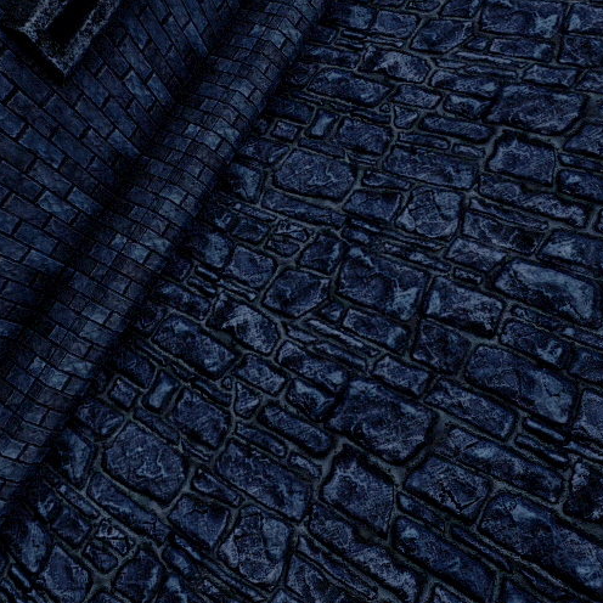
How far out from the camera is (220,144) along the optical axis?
4.56m

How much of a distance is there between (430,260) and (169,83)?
354 centimetres

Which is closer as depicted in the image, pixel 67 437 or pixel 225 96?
pixel 67 437

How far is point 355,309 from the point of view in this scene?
3.71 meters

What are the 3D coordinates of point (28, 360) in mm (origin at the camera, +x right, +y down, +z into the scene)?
(-2777, 617, 4154)

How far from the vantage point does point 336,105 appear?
4.59 meters

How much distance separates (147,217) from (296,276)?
5.80 feet

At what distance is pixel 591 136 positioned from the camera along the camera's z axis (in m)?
3.62

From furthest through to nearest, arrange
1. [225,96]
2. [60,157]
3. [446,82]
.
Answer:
[225,96]
[446,82]
[60,157]

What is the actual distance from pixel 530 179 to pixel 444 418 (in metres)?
2.42

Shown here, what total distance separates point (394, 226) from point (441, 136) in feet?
3.70

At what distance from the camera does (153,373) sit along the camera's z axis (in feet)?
13.4

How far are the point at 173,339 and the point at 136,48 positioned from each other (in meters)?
2.97

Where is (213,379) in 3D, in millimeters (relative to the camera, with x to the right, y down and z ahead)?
(-861, 785, 3879)

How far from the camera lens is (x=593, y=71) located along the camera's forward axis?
383cm

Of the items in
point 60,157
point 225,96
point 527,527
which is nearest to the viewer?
point 527,527

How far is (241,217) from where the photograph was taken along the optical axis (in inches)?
175

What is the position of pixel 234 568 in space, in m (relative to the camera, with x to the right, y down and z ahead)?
(-0.57, 2.27, 3.25)

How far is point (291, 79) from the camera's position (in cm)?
491

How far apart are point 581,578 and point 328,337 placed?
2.64m

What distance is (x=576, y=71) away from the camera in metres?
3.88

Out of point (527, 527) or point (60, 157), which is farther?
point (60, 157)
